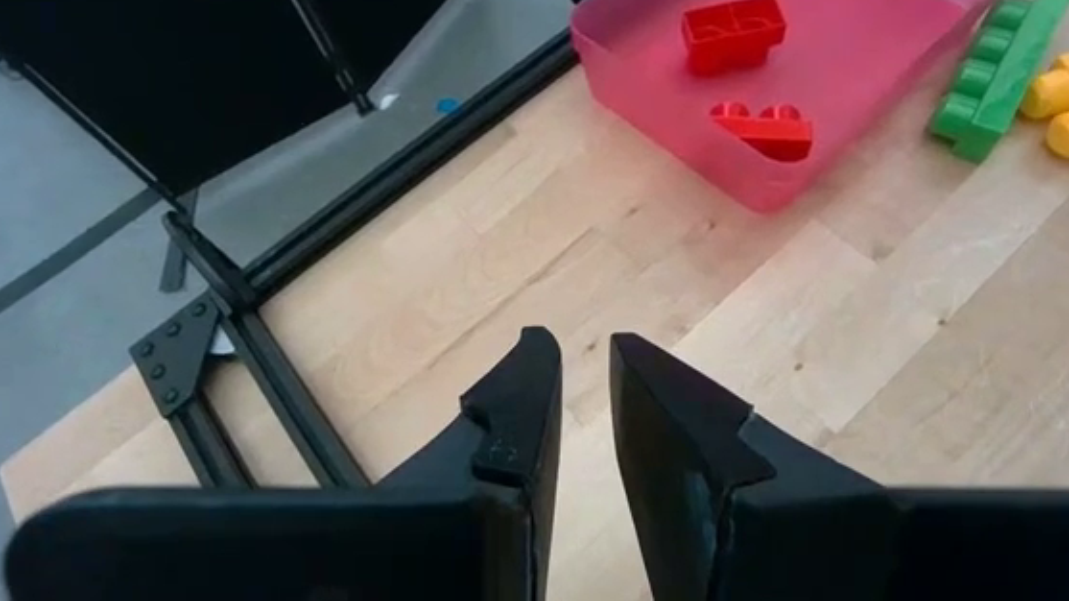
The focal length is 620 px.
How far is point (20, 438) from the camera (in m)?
1.47
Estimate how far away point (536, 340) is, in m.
0.10
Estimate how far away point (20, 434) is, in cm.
147.2
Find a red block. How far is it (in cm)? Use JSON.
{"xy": [736, 27], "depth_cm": 43.3}
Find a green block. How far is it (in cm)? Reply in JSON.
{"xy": [973, 118], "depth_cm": 37.0}
